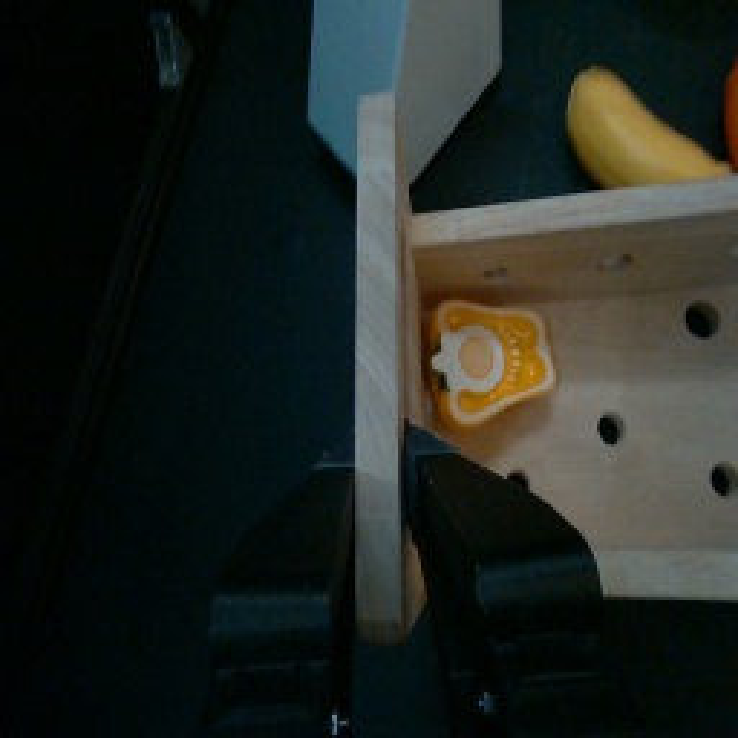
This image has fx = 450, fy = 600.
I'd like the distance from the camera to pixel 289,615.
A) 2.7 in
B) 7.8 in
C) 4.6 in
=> A) 2.7 in
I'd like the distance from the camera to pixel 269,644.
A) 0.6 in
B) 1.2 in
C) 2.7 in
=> C) 2.7 in
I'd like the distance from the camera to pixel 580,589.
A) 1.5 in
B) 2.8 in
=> B) 2.8 in
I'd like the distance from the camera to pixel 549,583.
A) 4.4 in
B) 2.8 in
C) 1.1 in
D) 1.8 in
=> B) 2.8 in
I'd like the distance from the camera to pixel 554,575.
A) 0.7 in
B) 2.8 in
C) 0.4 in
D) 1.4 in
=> B) 2.8 in
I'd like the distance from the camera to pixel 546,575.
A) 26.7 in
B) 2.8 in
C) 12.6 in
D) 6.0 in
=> B) 2.8 in
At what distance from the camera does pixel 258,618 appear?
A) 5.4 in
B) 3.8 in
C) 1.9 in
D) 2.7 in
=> D) 2.7 in
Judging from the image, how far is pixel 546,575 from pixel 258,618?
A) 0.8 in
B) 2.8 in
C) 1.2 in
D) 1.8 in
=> D) 1.8 in
